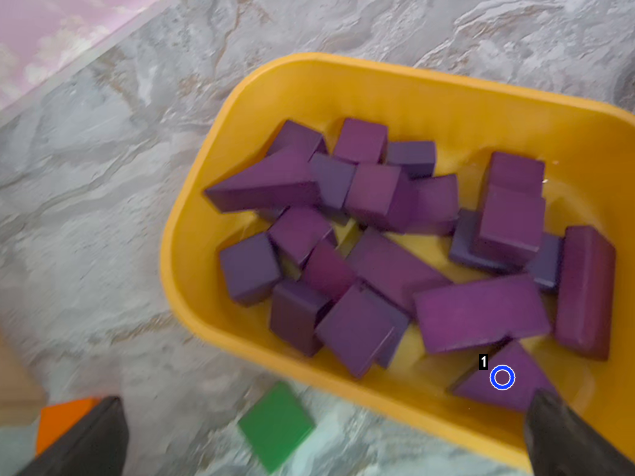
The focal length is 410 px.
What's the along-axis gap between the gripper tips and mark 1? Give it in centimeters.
7.1
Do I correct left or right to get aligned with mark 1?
right
